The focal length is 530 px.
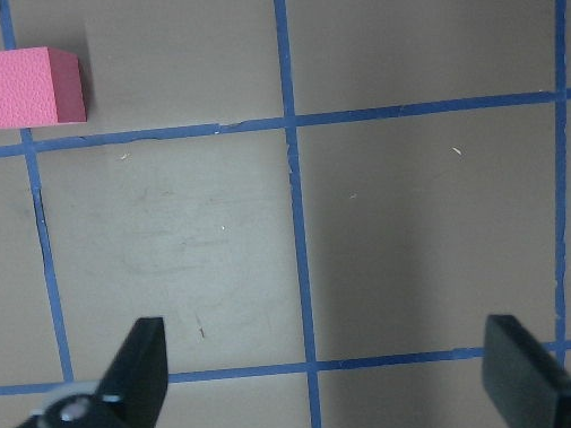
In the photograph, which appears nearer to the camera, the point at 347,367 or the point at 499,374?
the point at 499,374

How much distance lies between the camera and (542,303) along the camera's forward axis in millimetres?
501

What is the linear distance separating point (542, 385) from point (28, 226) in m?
0.483

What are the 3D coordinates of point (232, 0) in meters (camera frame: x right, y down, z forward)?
(-0.046, -0.184, 0.450)

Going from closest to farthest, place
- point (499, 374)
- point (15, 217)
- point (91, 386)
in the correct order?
point (499, 374) < point (15, 217) < point (91, 386)

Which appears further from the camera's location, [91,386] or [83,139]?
[91,386]

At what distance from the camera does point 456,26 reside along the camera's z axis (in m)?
0.451

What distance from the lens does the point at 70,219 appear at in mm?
493

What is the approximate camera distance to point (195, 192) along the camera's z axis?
19.11 inches

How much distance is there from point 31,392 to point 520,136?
0.527 meters

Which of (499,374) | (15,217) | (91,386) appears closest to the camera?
(499,374)

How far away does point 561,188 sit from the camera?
0.478m

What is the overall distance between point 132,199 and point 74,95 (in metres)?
0.104

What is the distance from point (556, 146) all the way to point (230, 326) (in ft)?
1.127

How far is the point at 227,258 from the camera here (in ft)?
1.634

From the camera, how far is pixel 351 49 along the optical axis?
457 mm

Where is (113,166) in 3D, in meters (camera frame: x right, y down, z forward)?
(-0.157, -0.043, 0.482)

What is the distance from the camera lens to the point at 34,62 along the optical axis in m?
0.406

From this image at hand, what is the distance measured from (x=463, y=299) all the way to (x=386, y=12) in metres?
0.272

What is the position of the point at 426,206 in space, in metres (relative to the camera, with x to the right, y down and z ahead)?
(0.129, -0.007, 0.484)

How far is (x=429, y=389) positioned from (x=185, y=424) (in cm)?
24.3

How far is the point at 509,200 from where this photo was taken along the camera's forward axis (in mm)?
481

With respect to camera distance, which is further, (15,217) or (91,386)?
(91,386)
